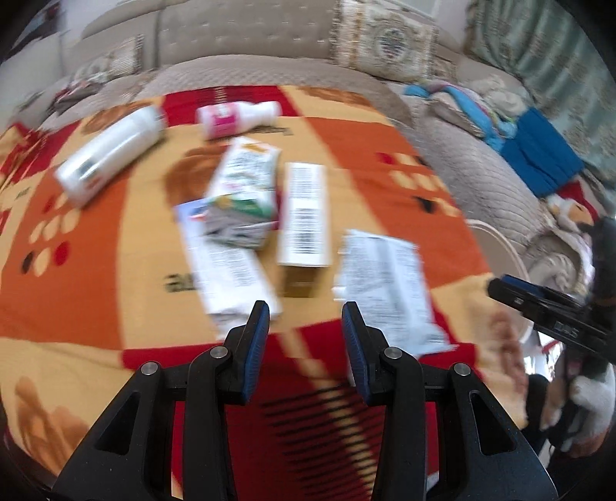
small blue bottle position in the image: no small blue bottle in this image
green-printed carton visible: yes
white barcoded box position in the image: [303, 215]
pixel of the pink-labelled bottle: [235, 117]
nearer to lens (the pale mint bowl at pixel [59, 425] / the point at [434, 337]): not in this picture
